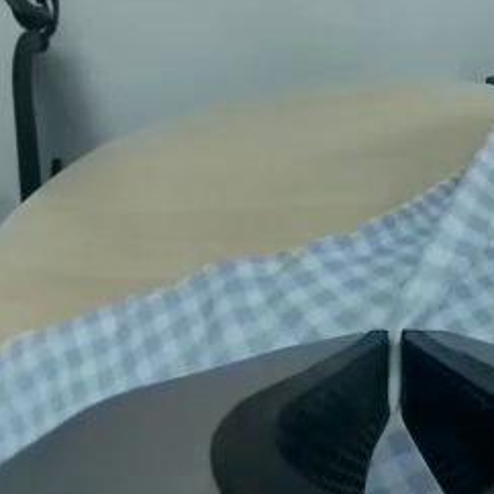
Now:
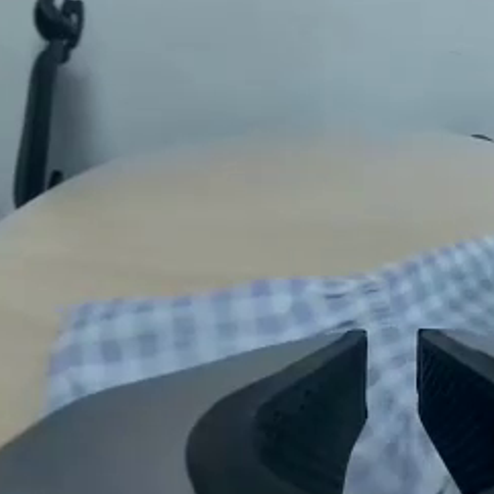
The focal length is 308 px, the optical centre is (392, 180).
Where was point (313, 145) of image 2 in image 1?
[307, 104]
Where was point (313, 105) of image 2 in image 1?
[315, 54]
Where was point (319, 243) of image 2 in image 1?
[296, 234]
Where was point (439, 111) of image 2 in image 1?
[453, 51]
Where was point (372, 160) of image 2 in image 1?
[370, 118]
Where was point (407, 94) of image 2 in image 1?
[416, 35]
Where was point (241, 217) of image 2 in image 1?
[219, 203]
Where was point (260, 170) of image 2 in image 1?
[246, 141]
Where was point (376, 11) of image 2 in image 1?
out of view
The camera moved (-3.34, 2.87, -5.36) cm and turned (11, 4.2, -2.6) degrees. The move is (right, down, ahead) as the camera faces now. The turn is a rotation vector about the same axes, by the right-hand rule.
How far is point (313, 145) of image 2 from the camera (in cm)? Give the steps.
Match in image 1: (307, 104)
Lens distortion: small
With the camera's turn undone = (307, 104) rotated by (-11, -4.2, 2.6) degrees = (287, 159)
Parallax in x = 287 - 313 = -26 px
Pixels from centre = 287 - 392 = -105 px
Depth = (focal length * move right - pixels from centre * move ahead) / parallax = (308 * (-3.34) - (-105) * (-5.36)) / (-26) = (-1028.72 - 562.8) / (-26) = -1591.52 / (-26) = 61.2 cm
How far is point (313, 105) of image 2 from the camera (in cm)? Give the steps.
Match in image 1: (315, 54)
Lens distortion: too large to triangulate
Depth: about 107.4 cm
